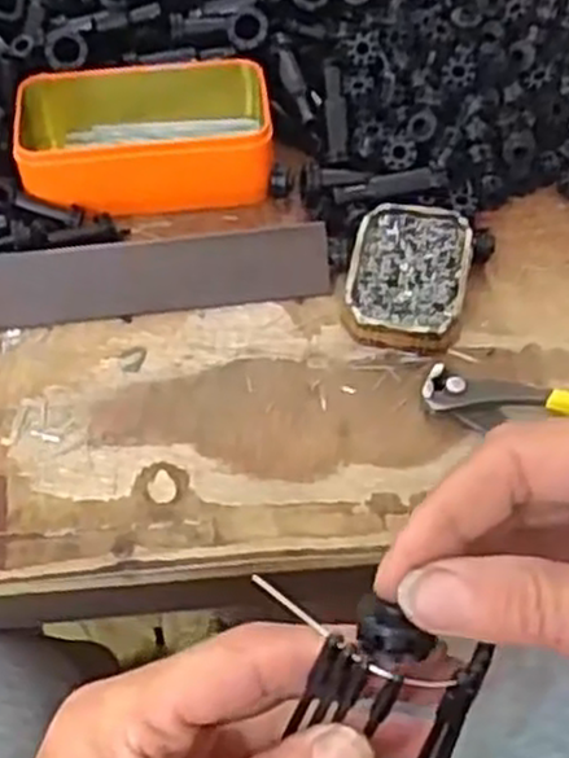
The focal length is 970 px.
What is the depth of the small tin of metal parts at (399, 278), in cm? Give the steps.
Endpoints: (407, 204), (407, 349)
Real size ≈ 7.8 cm
Size in the image = 349 - 204 = 145 px
Distance = focal length * real size / size in the image = 970 * 7.8 / 145 = 52.2 cm
